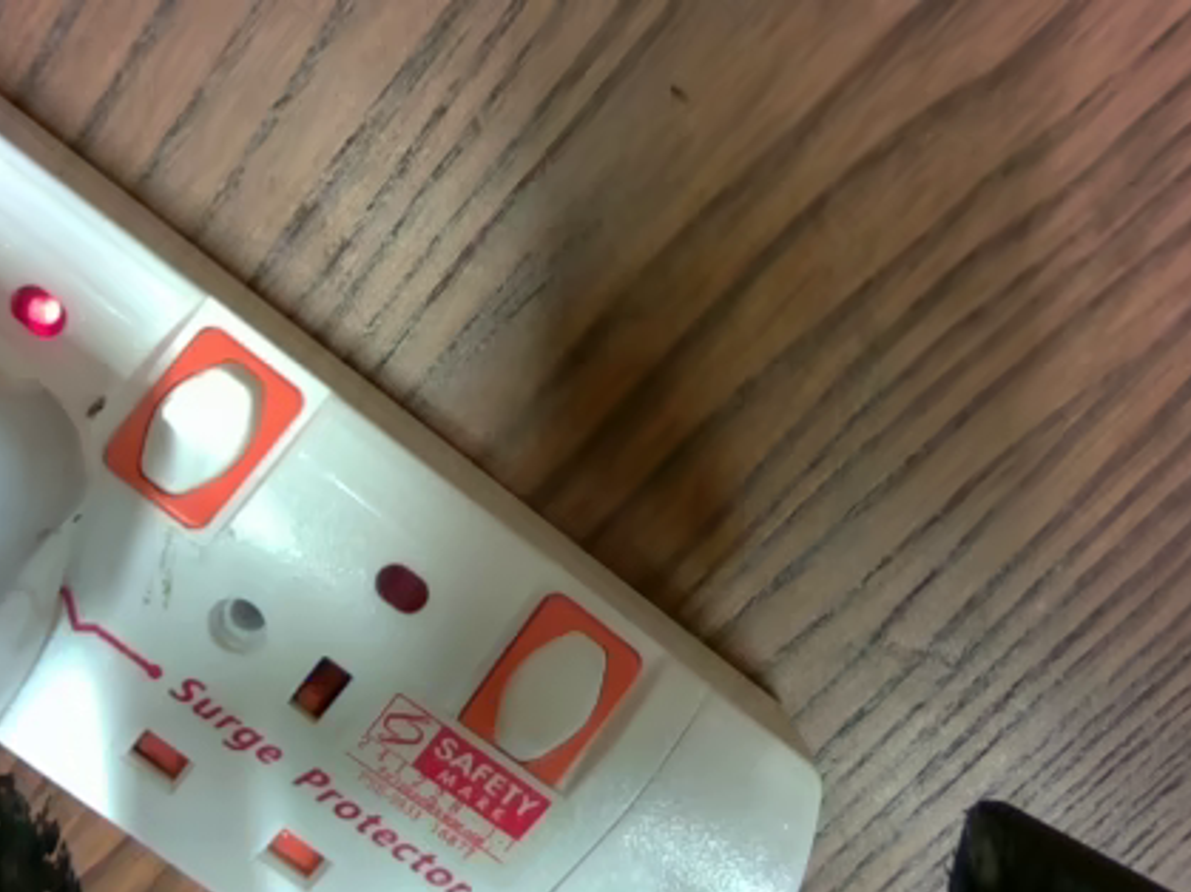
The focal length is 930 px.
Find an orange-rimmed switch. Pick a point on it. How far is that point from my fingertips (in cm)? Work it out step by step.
Where the fingertips would meet: pixel (507, 845), depth ~ 9.5 cm
Orange-rimmed switch: pixel (558, 683), depth ~ 11.8 cm
Ahead = object depth - fingertip depth = 11.8 - 9.5 = 2.3 cm
Right of the fingertips ~ 0.6 cm
Down from the fingertips ~ -1.2 cm
Straight-line distance = sqrt(ahead**2 + right**2 + down**2) = sqrt(2.3**2 + 0.6**2 + (-1.2)**2) = 2.7 cm
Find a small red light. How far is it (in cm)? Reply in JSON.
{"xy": [41, 311], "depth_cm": 11.0}
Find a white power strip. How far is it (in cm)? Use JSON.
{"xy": [356, 694], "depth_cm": 11.8}
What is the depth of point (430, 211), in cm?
12.8
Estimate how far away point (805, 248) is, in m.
0.126
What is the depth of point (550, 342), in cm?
13.1
